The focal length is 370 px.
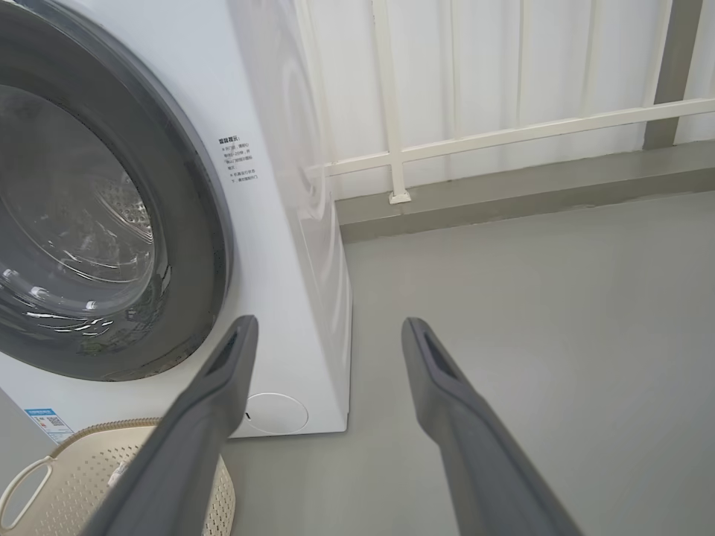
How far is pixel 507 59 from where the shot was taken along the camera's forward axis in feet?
3.526

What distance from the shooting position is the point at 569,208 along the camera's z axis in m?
1.152

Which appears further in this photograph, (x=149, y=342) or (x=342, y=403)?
(x=342, y=403)

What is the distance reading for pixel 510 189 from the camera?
1183mm

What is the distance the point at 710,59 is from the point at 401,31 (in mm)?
871

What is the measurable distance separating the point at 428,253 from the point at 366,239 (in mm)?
226

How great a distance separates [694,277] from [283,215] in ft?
2.837

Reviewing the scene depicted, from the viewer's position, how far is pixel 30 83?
1.000ft

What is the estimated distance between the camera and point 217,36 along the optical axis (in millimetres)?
303

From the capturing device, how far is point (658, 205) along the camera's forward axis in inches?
41.77

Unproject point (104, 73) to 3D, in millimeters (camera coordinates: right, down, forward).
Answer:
(-216, -167, 286)

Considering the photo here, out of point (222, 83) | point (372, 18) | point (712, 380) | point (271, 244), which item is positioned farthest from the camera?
point (372, 18)

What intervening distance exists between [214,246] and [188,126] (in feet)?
0.393

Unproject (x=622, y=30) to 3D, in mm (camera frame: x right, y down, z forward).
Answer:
(727, -652, 1038)

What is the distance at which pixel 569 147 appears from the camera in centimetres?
126.1

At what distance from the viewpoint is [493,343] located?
2.392 ft

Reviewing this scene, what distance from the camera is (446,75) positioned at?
43.18 inches

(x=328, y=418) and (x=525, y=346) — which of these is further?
(x=525, y=346)

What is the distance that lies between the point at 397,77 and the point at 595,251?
0.715 metres

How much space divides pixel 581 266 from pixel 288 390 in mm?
744

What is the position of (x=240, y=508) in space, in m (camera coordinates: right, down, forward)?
(-0.171, 0.353, 0.514)

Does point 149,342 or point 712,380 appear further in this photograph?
point 712,380

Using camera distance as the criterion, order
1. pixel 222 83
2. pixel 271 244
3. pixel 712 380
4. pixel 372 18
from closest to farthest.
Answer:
pixel 222 83
pixel 271 244
pixel 712 380
pixel 372 18
